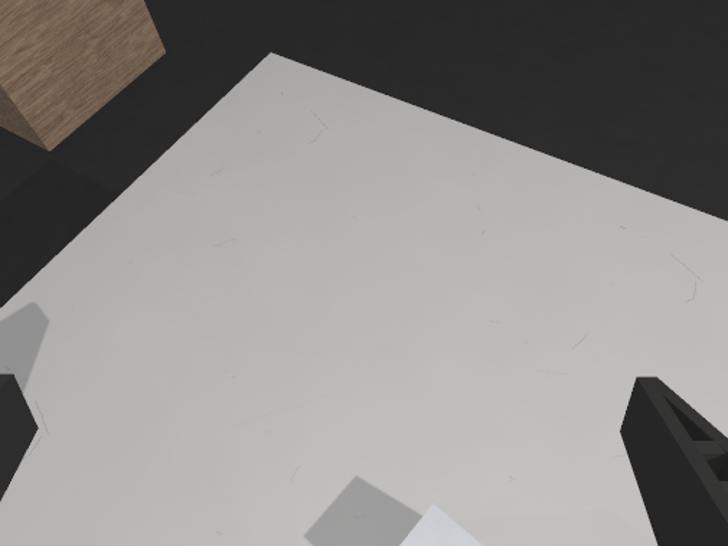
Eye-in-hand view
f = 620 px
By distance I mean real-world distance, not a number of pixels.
Point [299, 222] lies at a distance from point [90, 487] of about 21.1cm.
The image puts point [90, 487] at a depth of 34.4cm.
The depth of point [6, 195] is 154.6cm.
The depth of point [23, 270] exceeds that of point [725, 314] by 104.3cm.
Point [586, 370] has a depth from the camera of 35.4cm.
The distance between the lens and point [299, 222] is 43.7cm.
